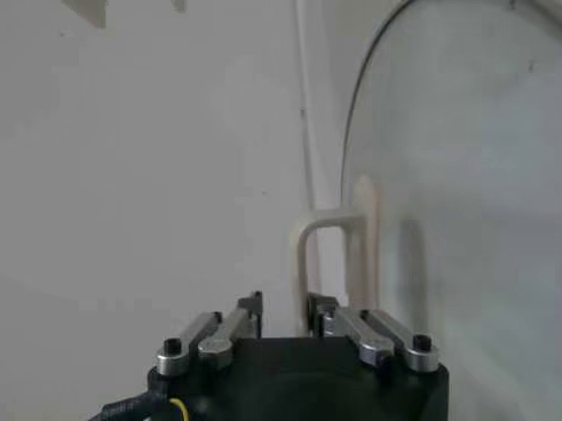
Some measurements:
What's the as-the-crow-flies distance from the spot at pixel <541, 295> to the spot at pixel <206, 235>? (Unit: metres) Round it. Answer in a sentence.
A string stretched from the spot at pixel <541, 295> to the spot at pixel <206, 235> would measure 0.47 m.

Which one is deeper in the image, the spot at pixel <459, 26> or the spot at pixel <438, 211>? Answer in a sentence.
Of the pair the spot at pixel <438, 211> and the spot at pixel <459, 26>, the one farther out is the spot at pixel <438, 211>.

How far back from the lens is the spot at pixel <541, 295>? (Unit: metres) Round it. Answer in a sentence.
The scene depth at the spot at pixel <541, 295> is 0.13 m.

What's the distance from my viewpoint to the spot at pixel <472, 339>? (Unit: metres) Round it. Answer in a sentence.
The spot at pixel <472, 339> lies at roughly 0.17 m from the camera.

